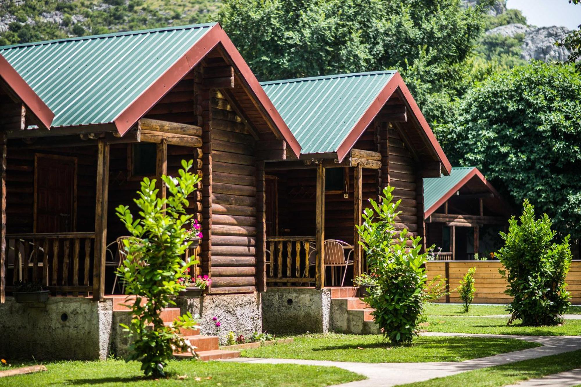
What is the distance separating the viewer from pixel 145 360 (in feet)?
35.3

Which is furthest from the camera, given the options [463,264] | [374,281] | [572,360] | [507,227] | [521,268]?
[507,227]

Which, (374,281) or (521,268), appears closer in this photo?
(374,281)

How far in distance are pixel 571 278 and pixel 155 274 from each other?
2071 centimetres

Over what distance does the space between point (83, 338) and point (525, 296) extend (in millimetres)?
11139

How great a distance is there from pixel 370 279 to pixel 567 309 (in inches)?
292

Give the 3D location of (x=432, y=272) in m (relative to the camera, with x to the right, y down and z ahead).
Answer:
(5.39, 3.00, 29.98)

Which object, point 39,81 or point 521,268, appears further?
point 521,268

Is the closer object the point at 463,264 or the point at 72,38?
the point at 72,38

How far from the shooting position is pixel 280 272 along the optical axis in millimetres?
18422

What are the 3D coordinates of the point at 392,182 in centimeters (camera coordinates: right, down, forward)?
(275, -30, 2117)

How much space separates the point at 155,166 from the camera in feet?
53.9

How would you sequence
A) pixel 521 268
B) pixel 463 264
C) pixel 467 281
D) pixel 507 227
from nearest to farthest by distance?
pixel 521 268, pixel 467 281, pixel 463 264, pixel 507 227

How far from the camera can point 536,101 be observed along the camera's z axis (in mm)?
33938

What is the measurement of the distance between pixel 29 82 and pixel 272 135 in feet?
16.6

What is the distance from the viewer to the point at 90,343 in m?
13.0

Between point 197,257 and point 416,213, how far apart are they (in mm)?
8746

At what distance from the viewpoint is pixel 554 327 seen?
61.6 feet

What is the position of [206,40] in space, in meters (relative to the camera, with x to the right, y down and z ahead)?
(-1.57, -2.85, 14.66)

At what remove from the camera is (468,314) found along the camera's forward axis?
23.8m

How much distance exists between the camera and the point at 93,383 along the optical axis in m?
10.3

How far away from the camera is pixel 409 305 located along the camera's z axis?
14727mm

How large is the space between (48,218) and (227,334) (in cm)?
432
